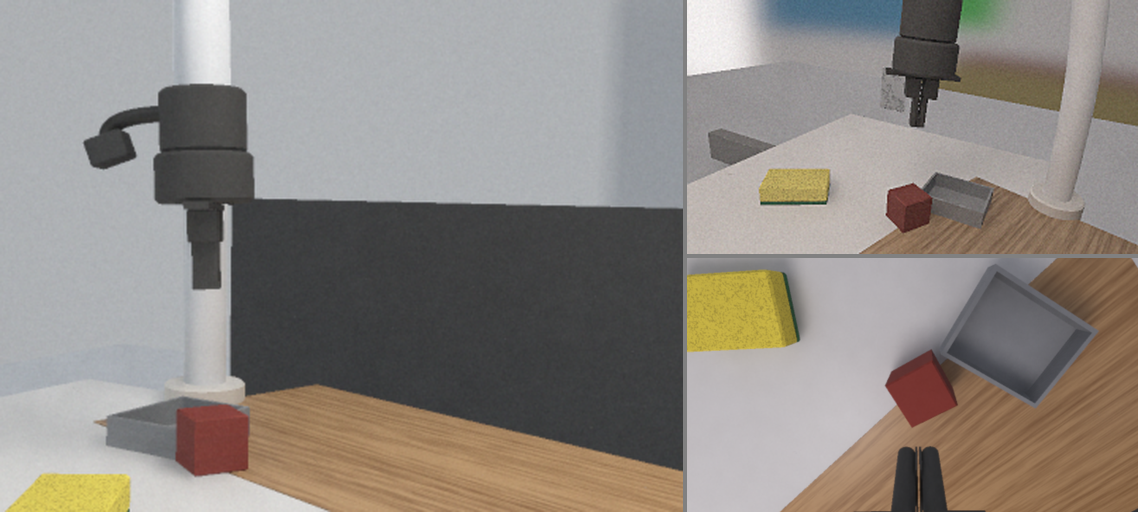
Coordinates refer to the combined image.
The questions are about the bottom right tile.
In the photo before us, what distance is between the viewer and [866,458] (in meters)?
0.30

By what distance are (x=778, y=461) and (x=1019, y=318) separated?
315 millimetres

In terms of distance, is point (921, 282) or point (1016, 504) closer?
point (921, 282)

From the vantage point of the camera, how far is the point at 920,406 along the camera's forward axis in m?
0.23

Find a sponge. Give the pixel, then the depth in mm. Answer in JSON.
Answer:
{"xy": [731, 310], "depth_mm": 223}

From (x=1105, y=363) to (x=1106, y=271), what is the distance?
0.284 feet

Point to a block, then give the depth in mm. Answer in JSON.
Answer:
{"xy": [921, 389], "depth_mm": 220}

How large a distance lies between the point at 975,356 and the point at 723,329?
234 mm

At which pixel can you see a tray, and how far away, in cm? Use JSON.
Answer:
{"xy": [1015, 337], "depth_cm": 24.5}

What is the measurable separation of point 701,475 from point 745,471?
0.06 meters

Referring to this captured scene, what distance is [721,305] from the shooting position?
22.2 cm

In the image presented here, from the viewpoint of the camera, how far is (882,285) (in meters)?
0.24

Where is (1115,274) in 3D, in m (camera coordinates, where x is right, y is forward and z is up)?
(0.179, 0.225, 0.098)

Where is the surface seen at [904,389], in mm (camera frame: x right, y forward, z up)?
(-7, 221, -4)

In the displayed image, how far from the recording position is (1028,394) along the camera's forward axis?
0.845 feet

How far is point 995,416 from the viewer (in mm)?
276

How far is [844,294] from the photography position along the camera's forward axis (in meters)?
0.24

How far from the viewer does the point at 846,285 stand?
24.1cm

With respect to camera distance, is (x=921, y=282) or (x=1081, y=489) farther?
(x=1081, y=489)
